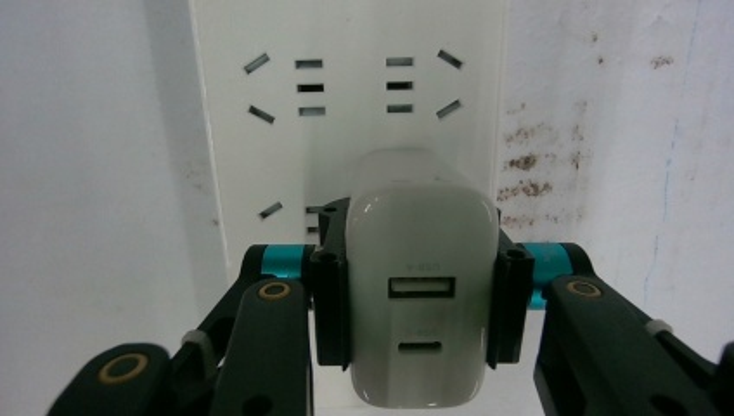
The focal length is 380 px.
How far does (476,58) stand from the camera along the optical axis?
106mm

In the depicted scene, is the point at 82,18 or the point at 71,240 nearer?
the point at 82,18

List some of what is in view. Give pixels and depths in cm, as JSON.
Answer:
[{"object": "white charger", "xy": [419, 260], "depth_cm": 7.3}]

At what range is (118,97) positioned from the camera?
12.9 cm

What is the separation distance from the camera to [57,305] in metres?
0.15

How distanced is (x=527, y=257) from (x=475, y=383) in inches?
1.23

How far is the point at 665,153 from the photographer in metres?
0.15

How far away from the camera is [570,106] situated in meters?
0.14

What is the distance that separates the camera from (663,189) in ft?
0.49

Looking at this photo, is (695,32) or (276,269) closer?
(276,269)

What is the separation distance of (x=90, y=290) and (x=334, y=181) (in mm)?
113

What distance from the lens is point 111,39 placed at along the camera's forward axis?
124mm

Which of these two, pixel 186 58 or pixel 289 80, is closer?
pixel 289 80

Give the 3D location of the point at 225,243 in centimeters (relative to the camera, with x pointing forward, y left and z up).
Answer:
(11.6, 4.4, -1.1)

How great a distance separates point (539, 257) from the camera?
0.09 meters

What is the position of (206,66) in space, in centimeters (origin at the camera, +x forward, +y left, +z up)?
(10.2, 4.3, 3.8)

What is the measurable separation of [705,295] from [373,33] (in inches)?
7.20

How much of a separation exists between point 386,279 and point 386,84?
0.06 meters
